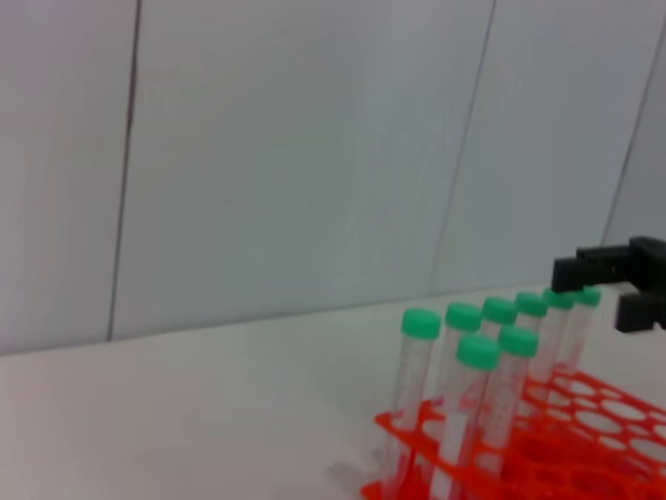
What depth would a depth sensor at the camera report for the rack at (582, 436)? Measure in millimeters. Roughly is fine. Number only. 379
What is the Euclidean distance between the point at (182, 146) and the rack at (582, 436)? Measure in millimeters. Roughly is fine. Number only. 355
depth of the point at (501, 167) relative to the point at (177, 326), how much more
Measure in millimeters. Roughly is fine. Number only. 205
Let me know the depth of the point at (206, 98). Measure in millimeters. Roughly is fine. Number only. 509
